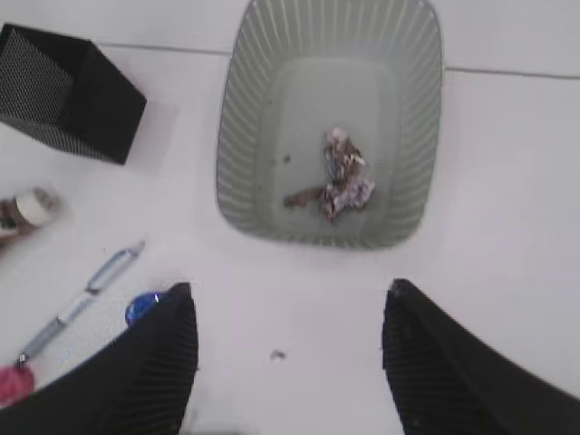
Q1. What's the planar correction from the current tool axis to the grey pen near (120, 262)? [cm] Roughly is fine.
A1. left: 14, down: 14

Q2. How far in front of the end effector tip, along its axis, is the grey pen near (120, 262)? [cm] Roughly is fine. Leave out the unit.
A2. 24

